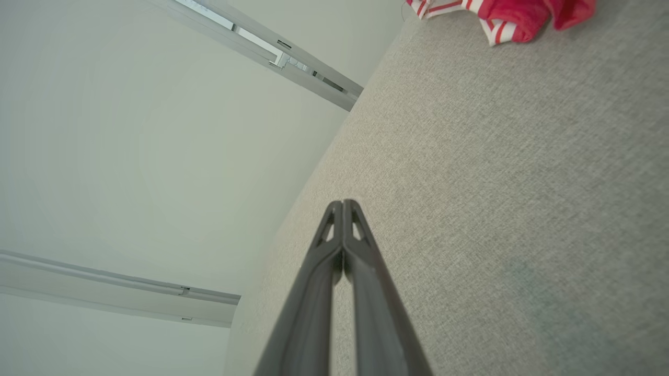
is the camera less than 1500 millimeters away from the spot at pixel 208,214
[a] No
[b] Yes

b

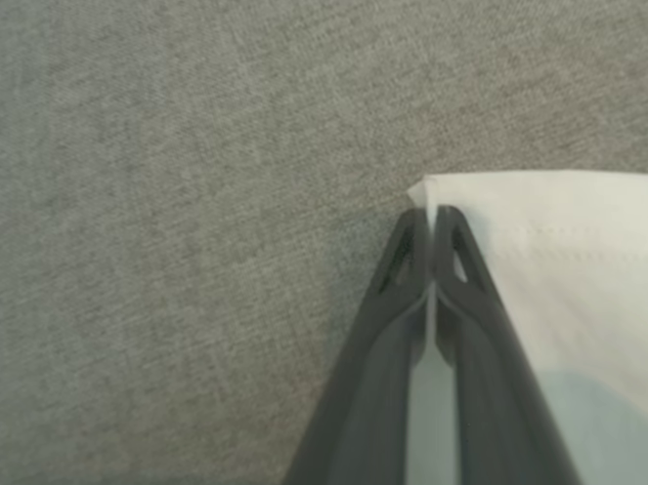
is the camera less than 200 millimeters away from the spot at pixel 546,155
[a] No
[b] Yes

b

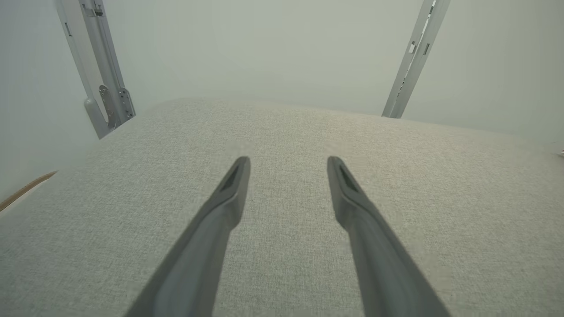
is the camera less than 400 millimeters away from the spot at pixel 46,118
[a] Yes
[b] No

b

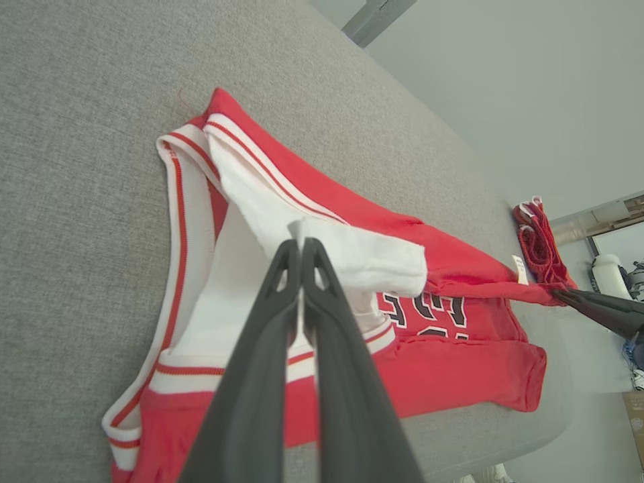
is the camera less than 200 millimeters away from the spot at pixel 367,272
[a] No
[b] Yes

b

